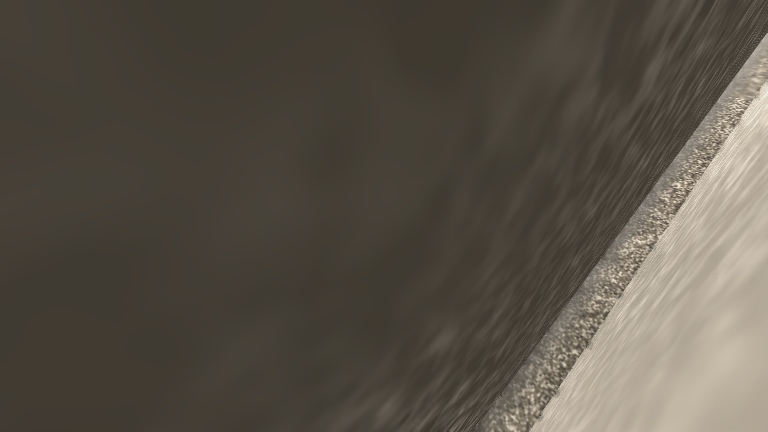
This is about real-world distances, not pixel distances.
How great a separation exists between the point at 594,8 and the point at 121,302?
0.26m

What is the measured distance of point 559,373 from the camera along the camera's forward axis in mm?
1296

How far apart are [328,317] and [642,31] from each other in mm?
347

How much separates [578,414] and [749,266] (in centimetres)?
38.3

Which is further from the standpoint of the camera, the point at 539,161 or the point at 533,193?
the point at 533,193

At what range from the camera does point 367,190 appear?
0.12 meters

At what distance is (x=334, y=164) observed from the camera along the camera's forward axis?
104mm

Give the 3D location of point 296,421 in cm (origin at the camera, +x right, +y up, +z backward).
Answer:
(-5.1, -11.9, -17.3)

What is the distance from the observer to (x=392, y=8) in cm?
9.0

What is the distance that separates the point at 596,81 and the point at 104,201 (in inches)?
12.23

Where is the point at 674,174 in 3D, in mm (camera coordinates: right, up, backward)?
(1680, 240, -1727)

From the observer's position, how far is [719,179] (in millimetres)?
802

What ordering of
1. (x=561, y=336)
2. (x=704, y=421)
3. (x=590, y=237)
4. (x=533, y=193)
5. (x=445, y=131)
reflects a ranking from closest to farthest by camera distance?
1. (x=445, y=131)
2. (x=704, y=421)
3. (x=533, y=193)
4. (x=590, y=237)
5. (x=561, y=336)

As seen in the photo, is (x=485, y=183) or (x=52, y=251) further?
(x=485, y=183)

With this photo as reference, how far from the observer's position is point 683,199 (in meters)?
1.62

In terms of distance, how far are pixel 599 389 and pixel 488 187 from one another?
47.8cm

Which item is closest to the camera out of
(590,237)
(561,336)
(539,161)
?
(539,161)

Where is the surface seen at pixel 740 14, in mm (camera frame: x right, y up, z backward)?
(784, 443, -657)

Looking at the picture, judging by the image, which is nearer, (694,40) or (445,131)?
(445,131)

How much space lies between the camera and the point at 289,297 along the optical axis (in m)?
0.12

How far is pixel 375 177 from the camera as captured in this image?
0.396 ft

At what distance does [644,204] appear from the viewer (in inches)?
65.47

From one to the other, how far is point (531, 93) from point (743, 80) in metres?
3.09
